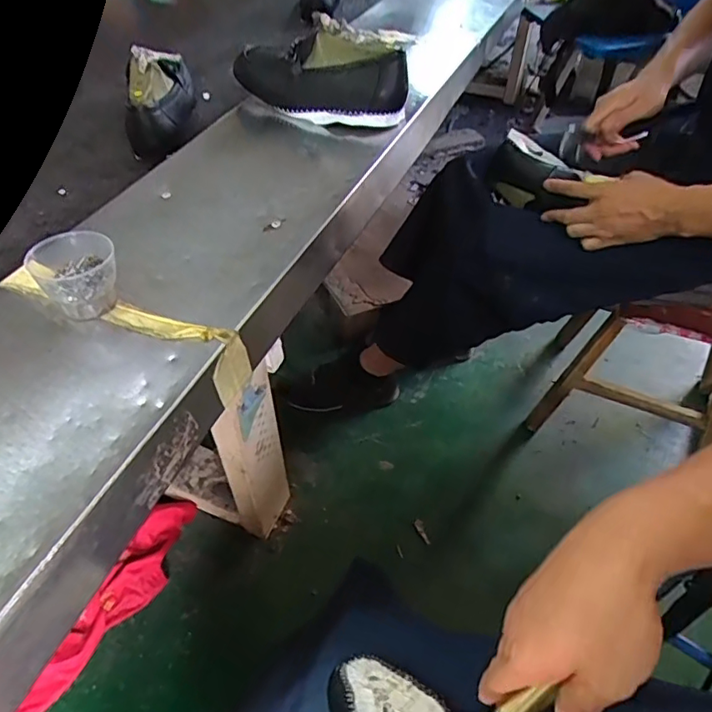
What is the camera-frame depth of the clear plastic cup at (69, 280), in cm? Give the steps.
Edge pixels: (23, 266), (116, 266)
Real size across the line of sight: about 7.5 cm
Size in the image = 116 - 23 = 93 px
Focal length: about 560 px
Depth = focal length * real size / size in the image = 560 * 7.5 / 93 = 45.2 cm
